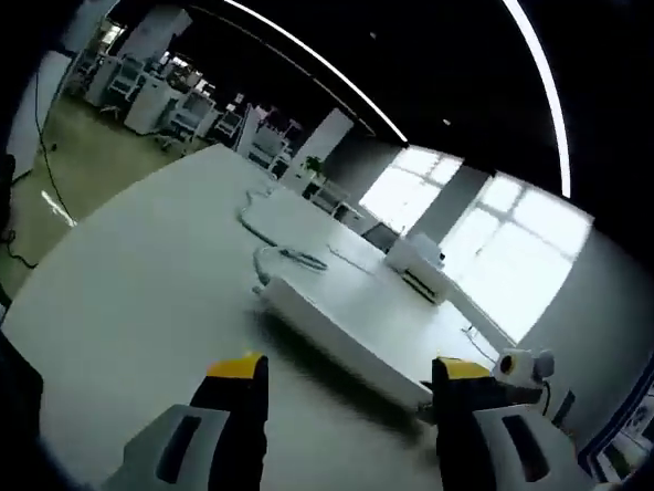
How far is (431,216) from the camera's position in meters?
3.270

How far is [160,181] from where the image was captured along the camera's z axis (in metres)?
0.278

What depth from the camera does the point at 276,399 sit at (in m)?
0.139

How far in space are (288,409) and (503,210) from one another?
3.271 metres

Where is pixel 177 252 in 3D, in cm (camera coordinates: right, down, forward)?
(-15.3, 0.6, 20.0)

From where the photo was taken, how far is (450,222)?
9.700ft

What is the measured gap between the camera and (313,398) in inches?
6.33

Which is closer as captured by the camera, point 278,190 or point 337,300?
point 337,300

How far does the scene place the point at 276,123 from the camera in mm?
5327

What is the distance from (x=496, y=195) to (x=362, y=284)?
3077 millimetres

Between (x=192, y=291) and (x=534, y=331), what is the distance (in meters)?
2.780

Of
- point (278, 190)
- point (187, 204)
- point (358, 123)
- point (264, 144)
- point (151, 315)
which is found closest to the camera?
point (151, 315)

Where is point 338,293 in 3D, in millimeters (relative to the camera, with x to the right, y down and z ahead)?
(20, 86, 407)

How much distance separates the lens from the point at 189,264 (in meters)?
0.201

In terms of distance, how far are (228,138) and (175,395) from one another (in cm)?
549.2

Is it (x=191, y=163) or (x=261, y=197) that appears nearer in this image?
(x=191, y=163)

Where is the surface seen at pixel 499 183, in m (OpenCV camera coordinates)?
(2.424, -0.920, 2.535)

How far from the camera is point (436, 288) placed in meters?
1.139

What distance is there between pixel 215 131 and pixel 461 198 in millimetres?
5114

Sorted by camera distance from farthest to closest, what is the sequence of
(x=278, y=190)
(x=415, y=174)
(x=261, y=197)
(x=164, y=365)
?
(x=415, y=174) → (x=278, y=190) → (x=261, y=197) → (x=164, y=365)

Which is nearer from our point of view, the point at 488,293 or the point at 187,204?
the point at 187,204

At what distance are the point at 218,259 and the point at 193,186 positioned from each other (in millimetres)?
198

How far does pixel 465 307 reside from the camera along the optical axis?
227.4cm
